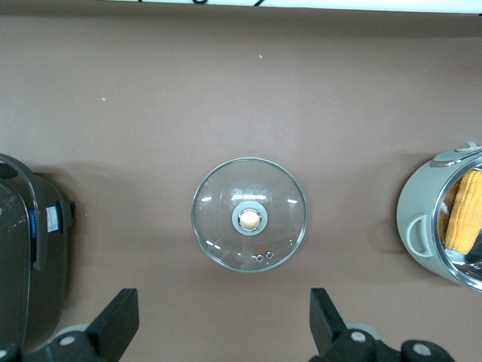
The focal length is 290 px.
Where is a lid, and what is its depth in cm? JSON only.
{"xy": [250, 213], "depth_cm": 56.2}
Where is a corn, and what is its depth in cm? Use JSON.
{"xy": [465, 215], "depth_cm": 49.4}
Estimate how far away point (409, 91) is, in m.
0.597
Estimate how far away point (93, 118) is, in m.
0.609
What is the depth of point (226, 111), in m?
0.604
